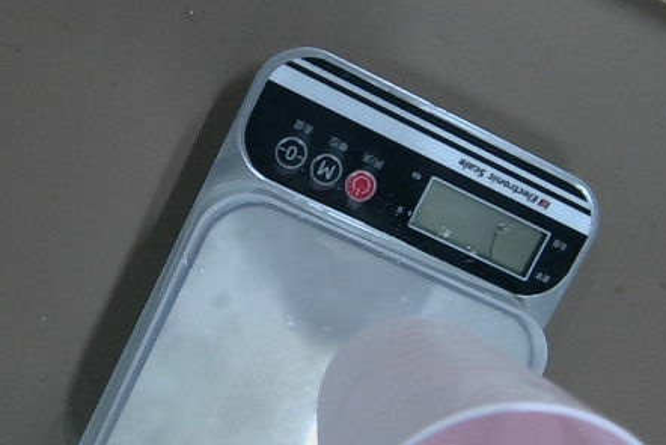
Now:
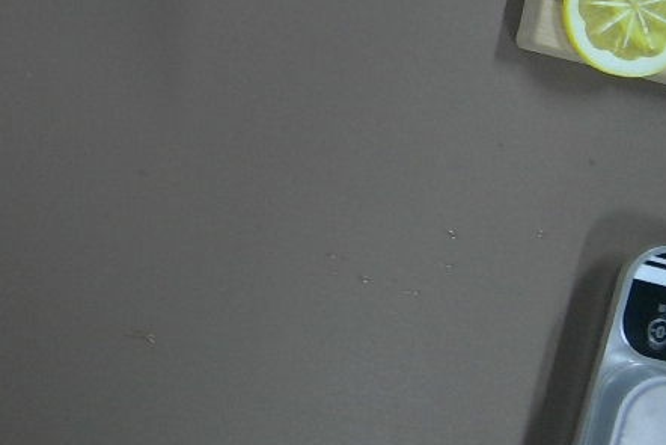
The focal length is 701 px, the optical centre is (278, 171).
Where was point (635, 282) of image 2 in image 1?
[269, 85]
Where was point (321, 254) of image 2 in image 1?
out of view
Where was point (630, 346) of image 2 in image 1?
[249, 162]
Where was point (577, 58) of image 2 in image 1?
out of view
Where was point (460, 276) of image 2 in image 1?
[74, 41]
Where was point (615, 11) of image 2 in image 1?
out of view
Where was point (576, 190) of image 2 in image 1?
out of view
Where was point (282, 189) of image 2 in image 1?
out of view
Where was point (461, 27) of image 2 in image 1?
out of view
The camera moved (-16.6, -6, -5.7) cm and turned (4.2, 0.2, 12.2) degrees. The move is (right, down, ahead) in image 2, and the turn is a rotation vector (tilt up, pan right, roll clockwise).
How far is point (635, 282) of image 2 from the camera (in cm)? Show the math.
In image 1: (269, 85)
Lens distortion: small
Without the rotation = (269, 85) rotated by (-4.2, -0.2, -12.2) degrees = (254, 140)
Shift in x = 254 − 635 = -381 px
Pixels from centre = 254 − 278 = -24 px
Depth = (focal length × move right − pixels from centre × move ahead) / shift = (701 × (-16.6) − (-24) × (-5.7)) / (-381) = (-11636.6 − 136.8) / (-381) = -11773.4 / (-381) = 30.9 cm
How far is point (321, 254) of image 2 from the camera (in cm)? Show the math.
In image 1: out of view, so can't triangulate
Depth ≈ 31.0 cm
